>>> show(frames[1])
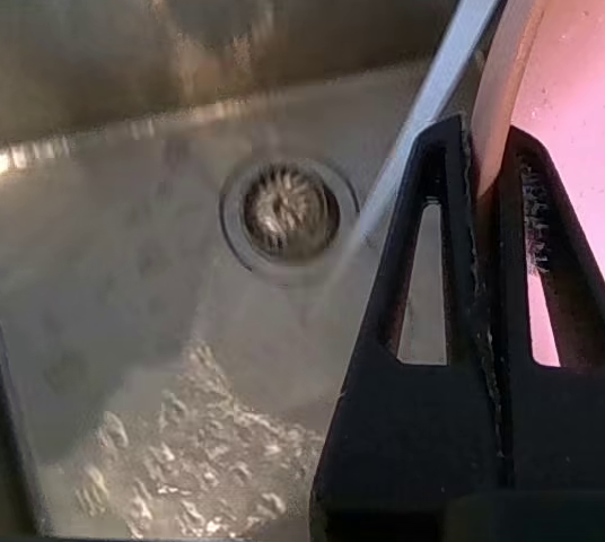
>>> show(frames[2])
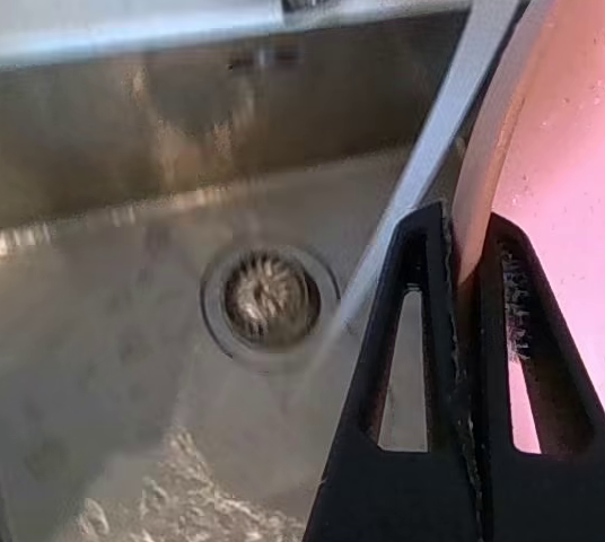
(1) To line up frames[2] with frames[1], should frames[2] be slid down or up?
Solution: up
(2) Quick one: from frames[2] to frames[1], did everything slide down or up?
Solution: up
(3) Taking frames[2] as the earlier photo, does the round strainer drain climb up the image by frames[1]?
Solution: yes
